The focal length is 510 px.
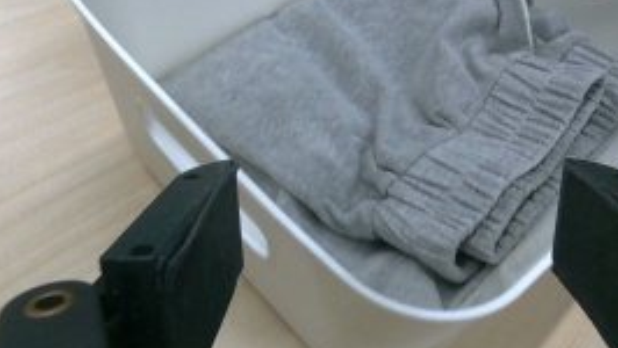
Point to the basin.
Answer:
(101,5)

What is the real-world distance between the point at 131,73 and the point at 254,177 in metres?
0.085

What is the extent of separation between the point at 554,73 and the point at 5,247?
0.848 feet

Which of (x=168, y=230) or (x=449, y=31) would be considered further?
(x=449, y=31)

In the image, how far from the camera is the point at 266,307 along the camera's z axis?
22.2cm

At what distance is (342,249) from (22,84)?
18.6 centimetres

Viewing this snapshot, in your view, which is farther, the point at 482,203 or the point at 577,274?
the point at 482,203

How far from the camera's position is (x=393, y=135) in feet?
0.798

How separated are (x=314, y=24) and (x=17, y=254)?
0.594ft

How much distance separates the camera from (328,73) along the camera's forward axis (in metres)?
0.271

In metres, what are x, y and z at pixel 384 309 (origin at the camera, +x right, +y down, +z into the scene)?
(0.020, 0.036, 0.134)

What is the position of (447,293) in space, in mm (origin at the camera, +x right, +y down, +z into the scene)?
(59, 51, 212)

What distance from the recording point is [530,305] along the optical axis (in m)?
0.237

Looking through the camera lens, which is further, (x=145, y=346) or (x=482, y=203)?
(x=482, y=203)

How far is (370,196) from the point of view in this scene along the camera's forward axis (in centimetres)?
23.3

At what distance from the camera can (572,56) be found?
9.93 inches

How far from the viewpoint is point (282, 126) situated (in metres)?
0.247

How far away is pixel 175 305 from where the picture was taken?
0.237 ft

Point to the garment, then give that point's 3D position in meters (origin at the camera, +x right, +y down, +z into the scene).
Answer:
(391,98), at (0.043, -0.039, 0.257)
